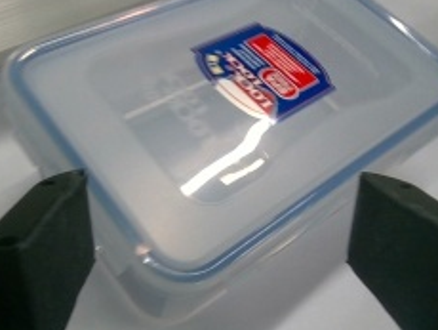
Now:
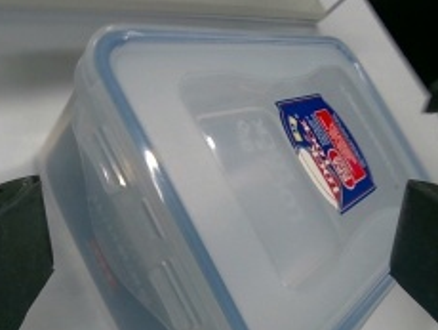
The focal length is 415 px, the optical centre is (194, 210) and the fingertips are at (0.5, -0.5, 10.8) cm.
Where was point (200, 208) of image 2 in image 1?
[100, 157]
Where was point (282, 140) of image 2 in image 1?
[196, 78]
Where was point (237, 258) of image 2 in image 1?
[136, 186]
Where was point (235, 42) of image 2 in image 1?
[150, 14]
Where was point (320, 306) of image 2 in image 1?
[239, 211]
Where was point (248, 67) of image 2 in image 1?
[163, 29]
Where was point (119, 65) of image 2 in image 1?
[31, 74]
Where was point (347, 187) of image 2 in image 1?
[285, 98]
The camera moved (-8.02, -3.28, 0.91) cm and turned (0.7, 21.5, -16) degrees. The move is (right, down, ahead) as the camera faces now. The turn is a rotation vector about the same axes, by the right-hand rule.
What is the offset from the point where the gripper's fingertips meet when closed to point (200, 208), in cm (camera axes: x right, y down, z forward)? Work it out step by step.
Same point in image 1: (100, 157)
Lens distortion: small
With the camera's turn undone = (100, 157) rotated by (-0.7, -21.5, 16) degrees = (-63, 102)
Shift in x = -63 − 200 = -263 px
Pixels from centre = -63 − 194 = -257 px
Depth = (focal length × move right − pixels from centre × move ahead) / shift = (415 × (-8.02) − (-257) × 0.91) / (-263) = (-3328.3 − (-233.87)) / (-263) = -3094.43 / (-263) = 11.8 cm
Right of the camera = (x − centre x) × depth / focal length = (200 − 194) × 11.8 / 415 = 0.2 cm
Down from the camera = (y − centre y) × depth / focal length = (208 − 210) × 11.8 / 415 = -0.1 cm
Offset = (right, down, depth) − fingertips = (0.2, -0.1, 11.8) − (0.5, -0.5, 10.8) = (-0.3, 0.4, 1.0) cm
Between the fingers? maybe
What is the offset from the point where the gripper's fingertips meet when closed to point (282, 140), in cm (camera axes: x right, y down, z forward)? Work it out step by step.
Same point in image 1: (196, 78)
Lens distortion: small
With the camera's turn undone = (196, 78) rotated by (-0.7, -21.5, 16) degrees = (75, 60)
Shift in x = 75 − 282 = -207 px
Pixels from centre = 75 − 194 = -119 px
Depth = (focal length × move right − pixels from centre × move ahead) / shift = (415 × (-8.02) − (-119) × 0.91) / (-207) = (-3328.3 − (-108.29)) / (-207) = -3220.01 / (-207) = 15.6 cm
Right of the camera = (x − centre x) × depth / focal length = (282 − 194) × 15.6 / 415 = 3.3 cm
Down from the camera = (y − centre y) × depth / focal length = (140 − 210) × 15.6 / 415 = -2.6 cm
Offset = (right, down, depth) − fingertips = (3.3, -2.6, 15.6) − (0.5, -0.5, 10.8) = (2.8, -2.1, 4.8) cm
Between the fingers? no
